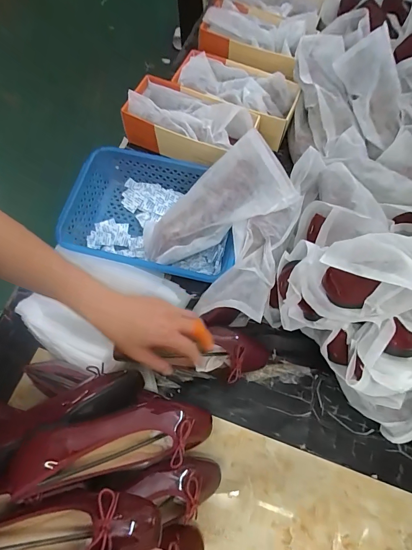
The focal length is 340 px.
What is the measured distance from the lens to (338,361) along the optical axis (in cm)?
51.3

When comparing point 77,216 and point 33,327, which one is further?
point 77,216

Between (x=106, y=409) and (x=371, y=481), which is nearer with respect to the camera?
(x=106, y=409)

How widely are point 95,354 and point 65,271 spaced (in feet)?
0.72

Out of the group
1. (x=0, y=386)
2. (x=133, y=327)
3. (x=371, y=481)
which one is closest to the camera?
(x=133, y=327)

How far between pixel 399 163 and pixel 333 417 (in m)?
0.53

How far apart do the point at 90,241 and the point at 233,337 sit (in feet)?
1.13

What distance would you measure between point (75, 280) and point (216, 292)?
0.755ft

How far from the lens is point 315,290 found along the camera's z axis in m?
0.47

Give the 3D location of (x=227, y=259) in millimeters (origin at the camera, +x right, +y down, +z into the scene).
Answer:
(41, -29, 646)

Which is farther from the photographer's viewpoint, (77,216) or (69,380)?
(77,216)

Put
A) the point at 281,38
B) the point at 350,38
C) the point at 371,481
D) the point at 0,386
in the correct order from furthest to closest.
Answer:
1. the point at 281,38
2. the point at 350,38
3. the point at 0,386
4. the point at 371,481

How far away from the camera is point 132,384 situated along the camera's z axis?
470 mm

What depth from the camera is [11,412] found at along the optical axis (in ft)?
1.72

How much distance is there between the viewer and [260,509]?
0.49 meters

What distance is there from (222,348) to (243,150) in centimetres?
33.8

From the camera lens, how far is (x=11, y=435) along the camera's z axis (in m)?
0.45

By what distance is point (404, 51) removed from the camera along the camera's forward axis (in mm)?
703

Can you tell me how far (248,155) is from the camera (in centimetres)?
56.7

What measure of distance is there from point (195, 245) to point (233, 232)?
7.7cm

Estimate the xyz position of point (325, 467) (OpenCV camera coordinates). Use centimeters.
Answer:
(18.5, 29.7, 51.9)

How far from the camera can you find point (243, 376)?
23.30 inches

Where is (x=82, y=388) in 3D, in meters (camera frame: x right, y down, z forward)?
(-0.173, 0.159, 0.471)
